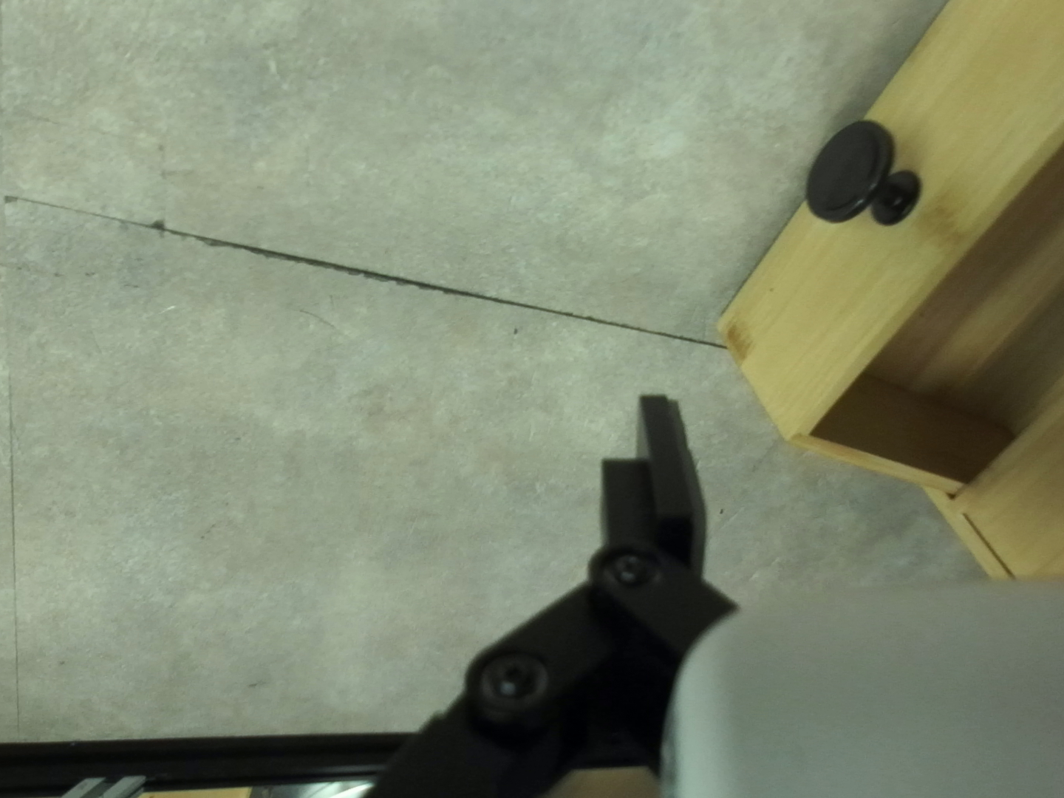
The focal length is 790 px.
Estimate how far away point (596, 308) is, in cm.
30.1
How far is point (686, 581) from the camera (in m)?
0.104
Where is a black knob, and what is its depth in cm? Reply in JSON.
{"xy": [853, 181], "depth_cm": 22.8}
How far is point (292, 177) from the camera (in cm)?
24.3
